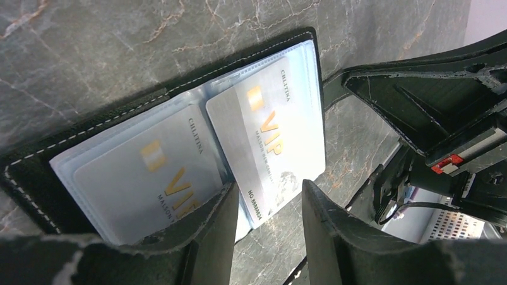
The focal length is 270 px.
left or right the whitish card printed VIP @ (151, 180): Left
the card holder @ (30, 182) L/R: Left
